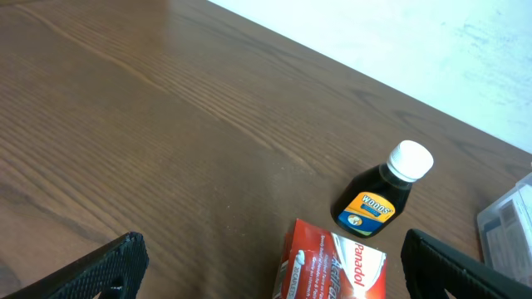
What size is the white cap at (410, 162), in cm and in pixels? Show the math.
True size: about 3.1 cm
Endpoints: (395, 147), (423, 175)
Size in the image = sqrt((423 - 395)^2 + (175 - 147)^2) = 40 px
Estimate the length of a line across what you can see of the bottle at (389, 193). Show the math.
True size: about 4.5 cm
Endpoints: (367, 171), (403, 207)
Size in the image = sqrt((403 - 367)^2 + (207 - 171)^2) = 51 px
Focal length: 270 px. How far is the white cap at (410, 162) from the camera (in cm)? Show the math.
Distance from the camera = focal length * true size / size in the image = 270 * 3.1 / 40 = 20.9 cm
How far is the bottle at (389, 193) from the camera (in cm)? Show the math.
Distance from the camera = focal length * true size / size in the image = 270 * 4.5 / 51 = 23.8 cm
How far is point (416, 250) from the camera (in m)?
0.087
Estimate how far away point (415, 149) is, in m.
0.220
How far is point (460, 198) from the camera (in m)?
0.373
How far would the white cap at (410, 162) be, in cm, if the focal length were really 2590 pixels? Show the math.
Distance from the camera = focal length * true size / size in the image = 2590 * 3.1 / 40 = 200.7 cm
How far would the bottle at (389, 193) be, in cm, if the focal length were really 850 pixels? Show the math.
Distance from the camera = focal length * true size / size in the image = 850 * 4.5 / 51 = 75.0 cm
